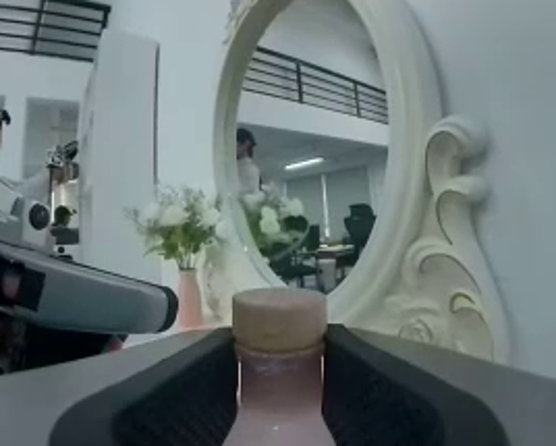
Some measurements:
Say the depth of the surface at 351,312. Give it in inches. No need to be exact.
16 in
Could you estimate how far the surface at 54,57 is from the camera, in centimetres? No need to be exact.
254 cm
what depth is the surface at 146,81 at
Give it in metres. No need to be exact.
1.17 m
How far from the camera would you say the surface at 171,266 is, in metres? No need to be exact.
1.12 m
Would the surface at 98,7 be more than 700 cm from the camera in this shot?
nope
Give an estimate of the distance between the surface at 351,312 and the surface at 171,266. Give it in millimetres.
856 mm
